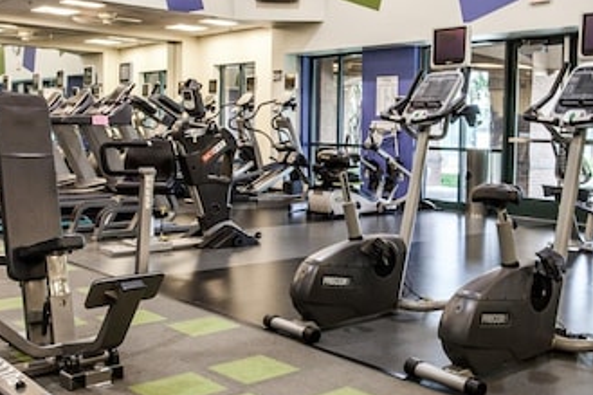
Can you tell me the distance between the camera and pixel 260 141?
1314 cm

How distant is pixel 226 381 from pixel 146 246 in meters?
0.96

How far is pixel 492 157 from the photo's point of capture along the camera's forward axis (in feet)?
31.6

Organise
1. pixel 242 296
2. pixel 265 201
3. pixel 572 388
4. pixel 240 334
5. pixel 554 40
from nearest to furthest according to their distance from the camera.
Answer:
pixel 572 388, pixel 240 334, pixel 242 296, pixel 554 40, pixel 265 201

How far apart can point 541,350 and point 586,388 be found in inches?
16.5

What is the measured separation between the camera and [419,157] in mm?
4395

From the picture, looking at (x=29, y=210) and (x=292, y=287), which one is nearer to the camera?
(x=29, y=210)

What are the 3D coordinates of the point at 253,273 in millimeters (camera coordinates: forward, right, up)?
(5876, -330, -599)

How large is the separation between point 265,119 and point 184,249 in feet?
20.2

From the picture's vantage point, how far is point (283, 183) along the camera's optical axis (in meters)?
11.8

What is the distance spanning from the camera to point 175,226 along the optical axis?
25.6ft

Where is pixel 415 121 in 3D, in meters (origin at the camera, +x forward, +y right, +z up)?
(4.45, 0.74, 0.47)

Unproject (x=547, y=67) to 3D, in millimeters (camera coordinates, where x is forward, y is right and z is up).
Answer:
(9164, 3286, 1707)

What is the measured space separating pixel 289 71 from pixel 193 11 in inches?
75.7

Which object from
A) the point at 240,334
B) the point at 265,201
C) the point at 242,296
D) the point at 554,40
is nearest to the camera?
the point at 240,334

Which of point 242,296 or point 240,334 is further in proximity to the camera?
point 242,296

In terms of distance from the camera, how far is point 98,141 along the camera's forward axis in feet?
28.4

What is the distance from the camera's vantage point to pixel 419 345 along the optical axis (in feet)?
12.8

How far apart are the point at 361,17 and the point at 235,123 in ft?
8.25

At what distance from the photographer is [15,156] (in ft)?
11.5

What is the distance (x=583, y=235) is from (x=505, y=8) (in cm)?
312

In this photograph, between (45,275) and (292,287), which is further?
(292,287)

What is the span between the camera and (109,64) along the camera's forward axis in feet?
54.7
